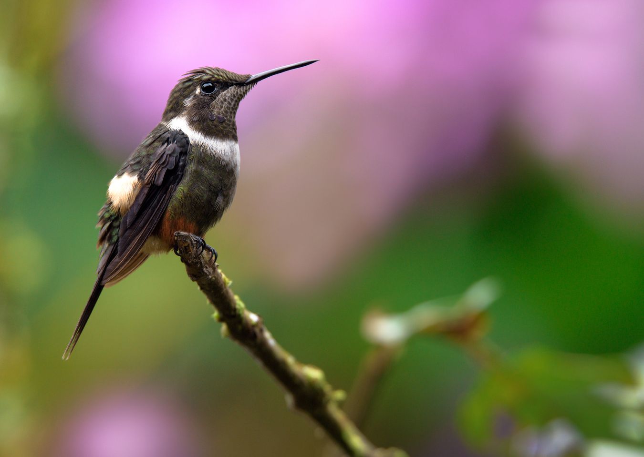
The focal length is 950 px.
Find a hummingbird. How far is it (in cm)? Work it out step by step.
Location: (173, 178)
Endpoints: (62, 356), (286, 65)
Size in pixels = √((286 - 62)² + (356 - 65)²) = 367 px
Actual size ≈ 7.0 cm
Depth = focal length · actual size / size in pixels = 950 · 7.0 / 367 = 18.1 cm
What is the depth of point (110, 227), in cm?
18.5
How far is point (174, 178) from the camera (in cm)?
18.0
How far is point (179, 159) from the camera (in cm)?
18.0
